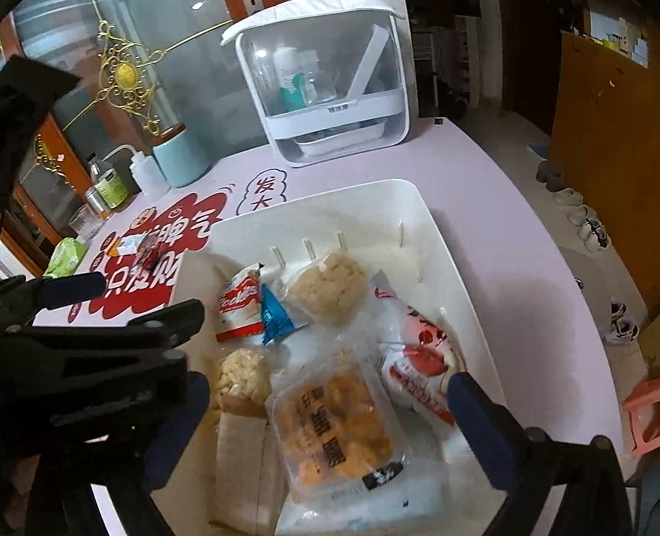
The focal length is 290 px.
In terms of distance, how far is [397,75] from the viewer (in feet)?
1.248

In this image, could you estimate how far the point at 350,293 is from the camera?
0.267m

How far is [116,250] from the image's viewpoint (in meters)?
0.488

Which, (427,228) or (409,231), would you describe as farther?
(409,231)

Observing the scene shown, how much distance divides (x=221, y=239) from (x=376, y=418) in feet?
0.806

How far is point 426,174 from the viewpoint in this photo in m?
0.411

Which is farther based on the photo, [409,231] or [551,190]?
[551,190]

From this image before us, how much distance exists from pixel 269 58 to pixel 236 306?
0.388 meters

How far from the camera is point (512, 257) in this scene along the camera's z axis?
283 millimetres

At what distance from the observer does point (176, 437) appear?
6.9 cm

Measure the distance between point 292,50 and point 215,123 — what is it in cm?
33.5

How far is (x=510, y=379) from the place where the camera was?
20.4 cm

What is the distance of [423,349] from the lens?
166mm

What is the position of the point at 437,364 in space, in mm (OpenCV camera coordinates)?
(66, 58, 157)

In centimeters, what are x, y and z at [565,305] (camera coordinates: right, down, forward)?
(25.9, 3.5, 22.9)

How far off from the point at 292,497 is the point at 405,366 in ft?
0.395

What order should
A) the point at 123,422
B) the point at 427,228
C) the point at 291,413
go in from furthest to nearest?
the point at 427,228 → the point at 291,413 → the point at 123,422

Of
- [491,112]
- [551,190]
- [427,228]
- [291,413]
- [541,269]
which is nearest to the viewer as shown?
[291,413]

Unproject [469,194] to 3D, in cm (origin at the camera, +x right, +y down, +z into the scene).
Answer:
(20.2, -11.0, 36.5)

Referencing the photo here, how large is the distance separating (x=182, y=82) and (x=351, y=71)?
421 millimetres

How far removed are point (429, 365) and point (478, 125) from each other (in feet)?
8.515

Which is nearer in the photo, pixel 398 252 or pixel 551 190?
pixel 398 252

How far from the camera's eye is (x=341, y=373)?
16.9 cm
